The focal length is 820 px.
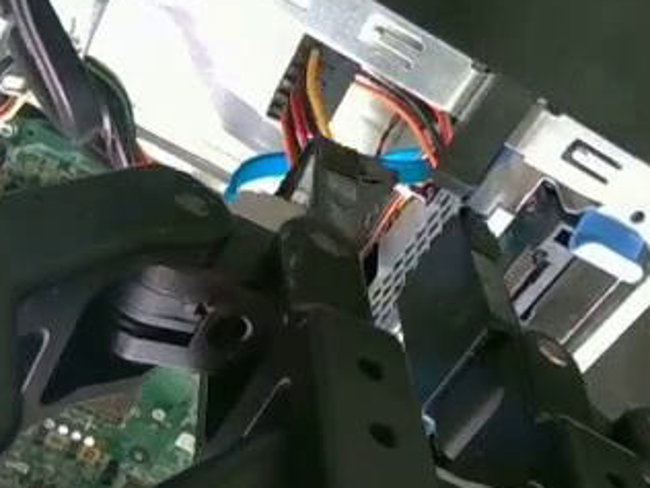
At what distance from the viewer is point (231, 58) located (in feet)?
1.101

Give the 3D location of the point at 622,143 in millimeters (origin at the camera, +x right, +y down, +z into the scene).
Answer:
(57, -19, 155)

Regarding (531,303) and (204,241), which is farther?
(531,303)

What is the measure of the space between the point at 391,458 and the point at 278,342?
26 mm

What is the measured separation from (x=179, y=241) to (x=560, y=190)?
110mm

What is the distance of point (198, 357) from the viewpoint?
0.361ft

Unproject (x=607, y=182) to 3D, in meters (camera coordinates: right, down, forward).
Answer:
(0.057, -0.012, 0.164)

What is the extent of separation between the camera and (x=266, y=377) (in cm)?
10.1

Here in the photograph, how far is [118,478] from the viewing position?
0.446 m

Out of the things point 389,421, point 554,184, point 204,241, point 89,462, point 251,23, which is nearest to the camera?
point 389,421

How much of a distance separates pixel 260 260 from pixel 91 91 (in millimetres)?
124

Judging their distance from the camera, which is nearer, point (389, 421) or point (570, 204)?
point (389, 421)

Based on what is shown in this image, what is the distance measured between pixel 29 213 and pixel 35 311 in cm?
1.4

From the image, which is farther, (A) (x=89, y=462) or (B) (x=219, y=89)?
(A) (x=89, y=462)

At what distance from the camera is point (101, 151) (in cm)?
27.7

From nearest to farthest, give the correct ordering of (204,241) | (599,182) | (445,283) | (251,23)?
(204,241)
(445,283)
(599,182)
(251,23)

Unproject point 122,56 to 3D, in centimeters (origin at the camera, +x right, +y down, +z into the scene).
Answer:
(-8.4, -7.7, 33.9)

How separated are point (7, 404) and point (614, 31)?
119 mm

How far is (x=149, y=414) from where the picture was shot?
41.8 centimetres

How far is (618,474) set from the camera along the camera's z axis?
97mm

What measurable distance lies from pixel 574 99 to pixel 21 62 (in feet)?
0.466

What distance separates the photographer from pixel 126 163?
275 millimetres

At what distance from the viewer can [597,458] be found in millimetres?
98
